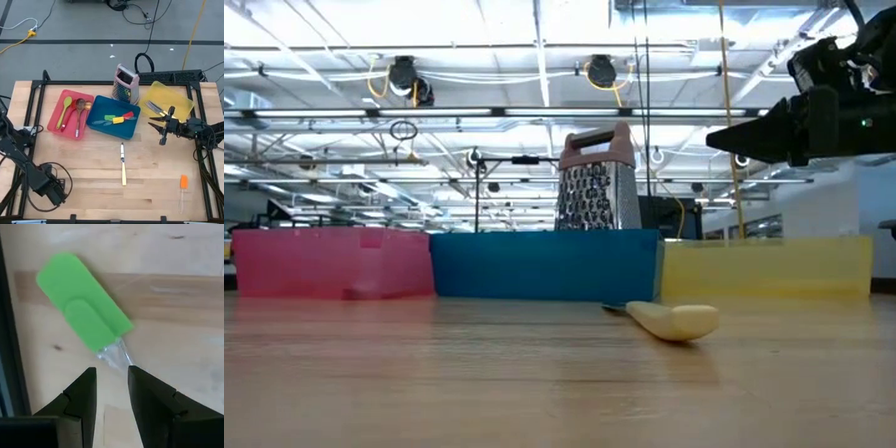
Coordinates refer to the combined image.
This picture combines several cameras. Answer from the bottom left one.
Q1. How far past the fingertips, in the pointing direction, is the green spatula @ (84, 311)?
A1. 3.9 cm

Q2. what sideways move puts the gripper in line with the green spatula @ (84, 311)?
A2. 1.5 cm to the left

